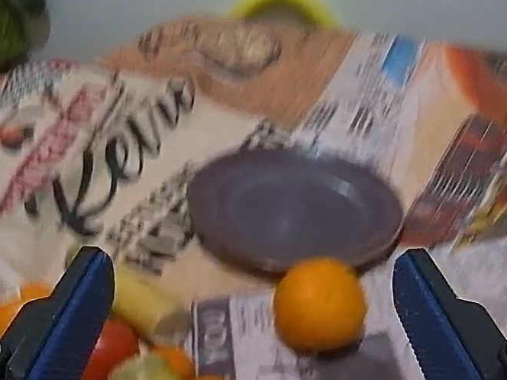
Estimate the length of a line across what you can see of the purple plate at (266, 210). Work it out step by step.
Physical size ~ 18.8 cm
Edge pixels: (190, 211), (402, 211)
Size in the image = 402 - 190 = 212 px
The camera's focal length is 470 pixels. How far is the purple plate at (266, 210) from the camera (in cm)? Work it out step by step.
Distance = focal length * physical size / size in the image = 470 * 18.8 / 212 = 41.7 cm
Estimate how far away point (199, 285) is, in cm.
35.0
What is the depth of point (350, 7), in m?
1.401
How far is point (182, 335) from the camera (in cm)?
30.6
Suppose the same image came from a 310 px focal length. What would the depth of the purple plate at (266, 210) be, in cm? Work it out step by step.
Distance = focal length * physical size / size in the image = 310 * 18.8 / 212 = 27.5 cm
